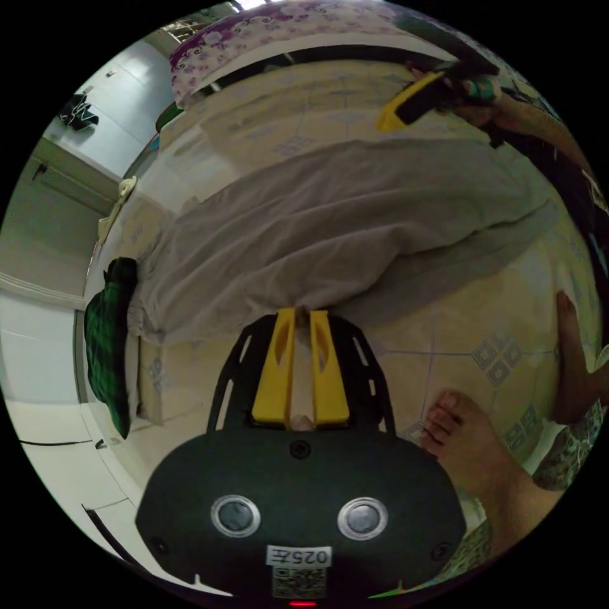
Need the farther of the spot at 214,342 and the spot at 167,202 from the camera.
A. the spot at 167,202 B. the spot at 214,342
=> A
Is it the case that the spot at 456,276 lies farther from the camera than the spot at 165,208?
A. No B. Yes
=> A
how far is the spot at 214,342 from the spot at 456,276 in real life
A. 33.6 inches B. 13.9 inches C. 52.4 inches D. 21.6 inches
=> B
